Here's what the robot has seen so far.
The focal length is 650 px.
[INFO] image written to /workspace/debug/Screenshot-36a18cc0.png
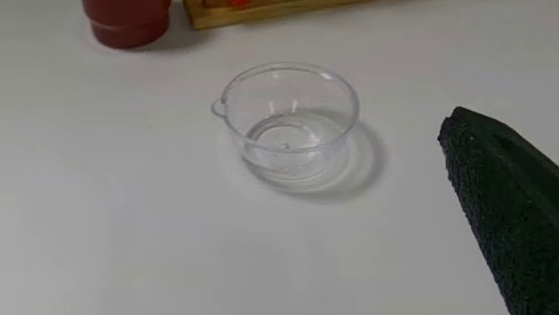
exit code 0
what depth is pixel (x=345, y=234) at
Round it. 41 centimeters
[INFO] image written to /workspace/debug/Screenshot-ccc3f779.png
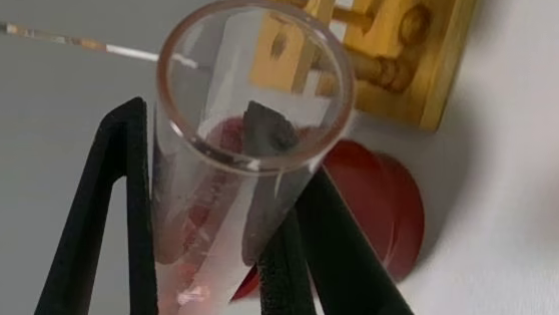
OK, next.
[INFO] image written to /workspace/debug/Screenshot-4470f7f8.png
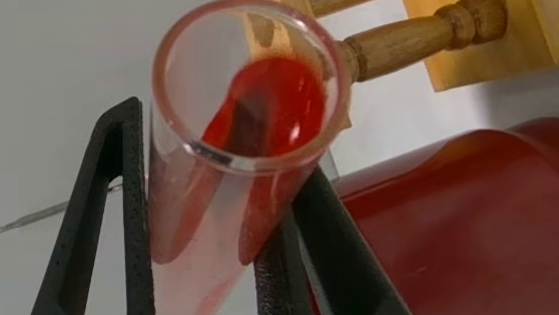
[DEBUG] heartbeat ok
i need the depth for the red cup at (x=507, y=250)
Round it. 19 centimeters
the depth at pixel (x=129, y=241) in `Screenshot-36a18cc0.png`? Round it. 40 centimeters
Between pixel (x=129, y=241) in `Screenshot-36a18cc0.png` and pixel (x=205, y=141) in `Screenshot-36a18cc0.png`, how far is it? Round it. 10 centimeters
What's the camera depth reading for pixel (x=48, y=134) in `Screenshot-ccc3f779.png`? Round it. 43 centimeters
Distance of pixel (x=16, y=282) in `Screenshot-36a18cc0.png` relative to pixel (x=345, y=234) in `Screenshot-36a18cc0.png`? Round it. 20 centimeters
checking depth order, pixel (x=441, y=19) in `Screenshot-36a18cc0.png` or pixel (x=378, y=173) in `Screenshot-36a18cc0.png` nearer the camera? pixel (x=378, y=173) in `Screenshot-36a18cc0.png`
